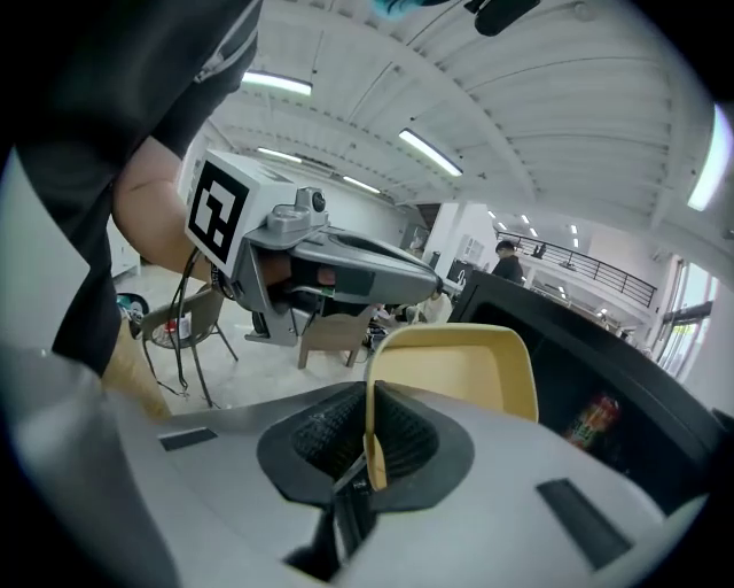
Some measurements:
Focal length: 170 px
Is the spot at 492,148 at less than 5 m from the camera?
yes
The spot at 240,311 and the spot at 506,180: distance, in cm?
517.1
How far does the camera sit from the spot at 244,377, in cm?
99.6
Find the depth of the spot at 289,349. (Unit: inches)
56.5
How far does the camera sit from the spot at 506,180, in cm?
276.9
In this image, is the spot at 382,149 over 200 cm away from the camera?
yes
